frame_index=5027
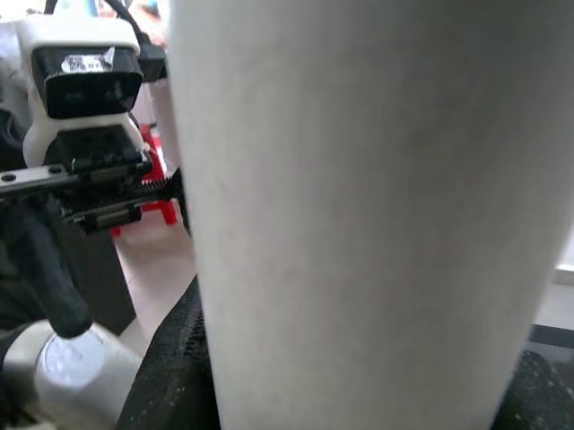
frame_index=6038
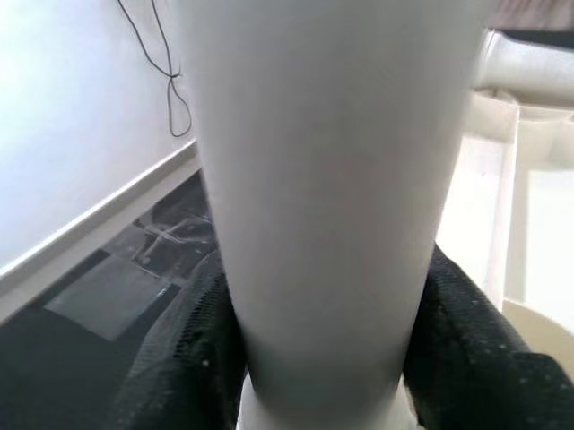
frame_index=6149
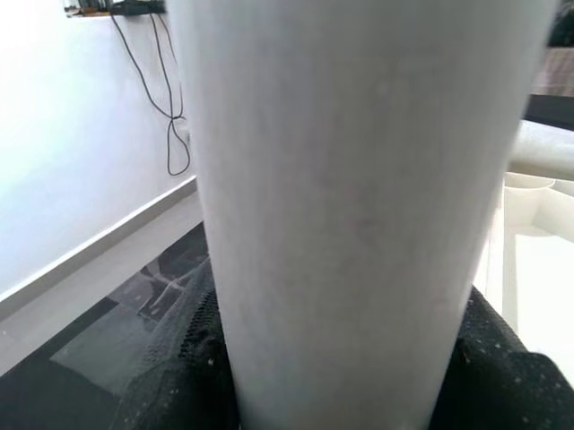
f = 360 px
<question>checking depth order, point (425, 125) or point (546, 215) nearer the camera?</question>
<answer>Point (425, 125)</answer>
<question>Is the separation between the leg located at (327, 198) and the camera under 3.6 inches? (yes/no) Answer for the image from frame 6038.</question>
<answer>Yes</answer>
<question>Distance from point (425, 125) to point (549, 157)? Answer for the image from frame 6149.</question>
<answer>13.1 inches</answer>
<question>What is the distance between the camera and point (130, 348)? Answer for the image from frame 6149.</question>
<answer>8.7 inches</answer>
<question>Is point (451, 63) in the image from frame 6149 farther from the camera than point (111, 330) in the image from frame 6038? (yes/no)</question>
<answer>No</answer>
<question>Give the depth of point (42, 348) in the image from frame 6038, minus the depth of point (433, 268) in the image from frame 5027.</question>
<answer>5.9 inches</answer>
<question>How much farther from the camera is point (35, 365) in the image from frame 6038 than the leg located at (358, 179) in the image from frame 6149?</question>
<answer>5.7 inches</answer>
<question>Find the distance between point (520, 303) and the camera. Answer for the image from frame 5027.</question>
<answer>2.2 inches</answer>
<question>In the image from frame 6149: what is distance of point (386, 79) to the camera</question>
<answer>1.6 inches</answer>
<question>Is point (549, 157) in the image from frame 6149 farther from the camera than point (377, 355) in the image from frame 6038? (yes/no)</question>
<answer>Yes</answer>
